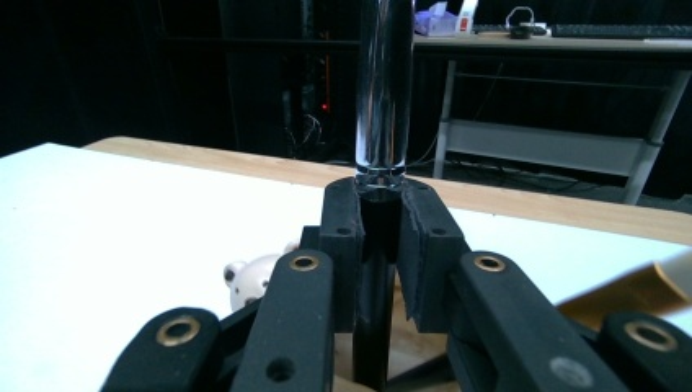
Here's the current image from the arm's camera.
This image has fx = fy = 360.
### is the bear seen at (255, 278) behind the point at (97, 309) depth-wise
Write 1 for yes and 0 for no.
0

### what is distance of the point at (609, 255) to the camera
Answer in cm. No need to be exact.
27 cm

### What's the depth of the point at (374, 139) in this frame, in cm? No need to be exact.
9 cm

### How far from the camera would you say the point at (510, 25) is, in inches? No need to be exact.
50 in

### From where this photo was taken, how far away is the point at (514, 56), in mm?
901 mm

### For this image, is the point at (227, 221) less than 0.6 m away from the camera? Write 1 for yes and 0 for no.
1

